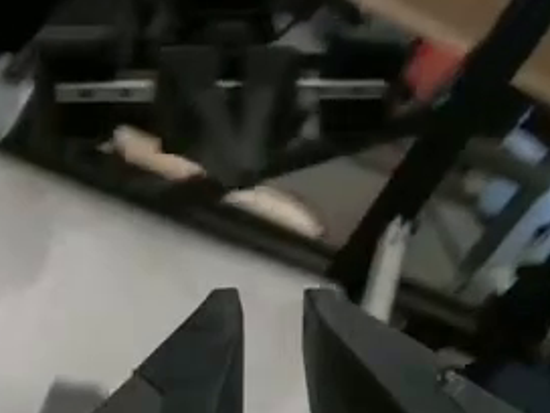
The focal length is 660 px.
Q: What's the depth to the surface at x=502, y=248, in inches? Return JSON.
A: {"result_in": 122.2}
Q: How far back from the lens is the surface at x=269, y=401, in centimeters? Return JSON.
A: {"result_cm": 53.5}
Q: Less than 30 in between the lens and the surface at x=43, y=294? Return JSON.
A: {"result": true}
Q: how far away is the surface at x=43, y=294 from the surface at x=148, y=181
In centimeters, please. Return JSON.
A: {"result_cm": 22.9}
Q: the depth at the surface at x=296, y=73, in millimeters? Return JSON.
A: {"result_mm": 345}
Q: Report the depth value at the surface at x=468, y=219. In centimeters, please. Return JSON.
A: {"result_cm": 333.8}
